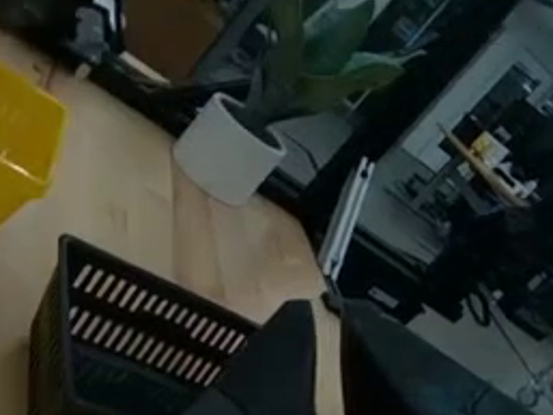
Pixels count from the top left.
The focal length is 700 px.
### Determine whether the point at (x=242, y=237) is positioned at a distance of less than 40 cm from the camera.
no

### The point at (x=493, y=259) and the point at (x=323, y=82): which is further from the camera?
the point at (x=493, y=259)

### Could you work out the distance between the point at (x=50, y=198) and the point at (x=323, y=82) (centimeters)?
29.8 cm

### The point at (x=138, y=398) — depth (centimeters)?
37.2 cm

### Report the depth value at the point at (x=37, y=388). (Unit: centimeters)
31.4 cm

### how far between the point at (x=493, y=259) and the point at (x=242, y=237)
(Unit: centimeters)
36.8 cm

